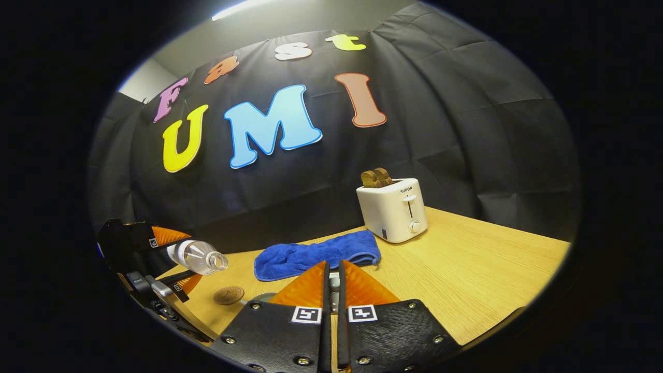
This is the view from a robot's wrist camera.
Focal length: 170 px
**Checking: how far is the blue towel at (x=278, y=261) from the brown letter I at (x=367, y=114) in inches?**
26.5 inches.

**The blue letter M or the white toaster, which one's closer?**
The white toaster.

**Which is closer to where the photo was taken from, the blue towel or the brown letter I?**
The blue towel.

